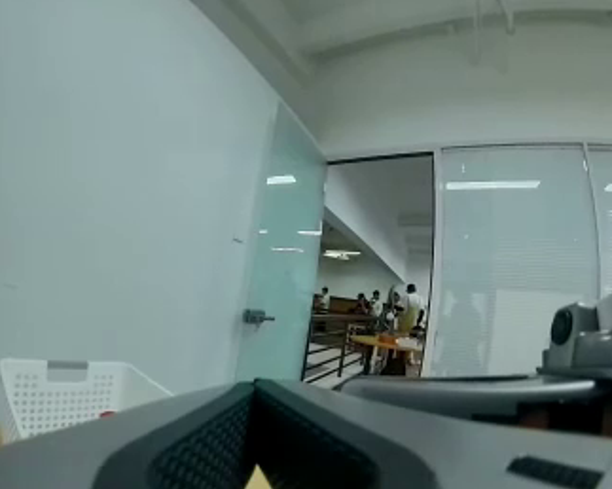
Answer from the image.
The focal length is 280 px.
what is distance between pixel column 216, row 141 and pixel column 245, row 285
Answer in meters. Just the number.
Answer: 0.80
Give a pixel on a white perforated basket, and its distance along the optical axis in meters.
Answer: column 65, row 391, 0.37 m
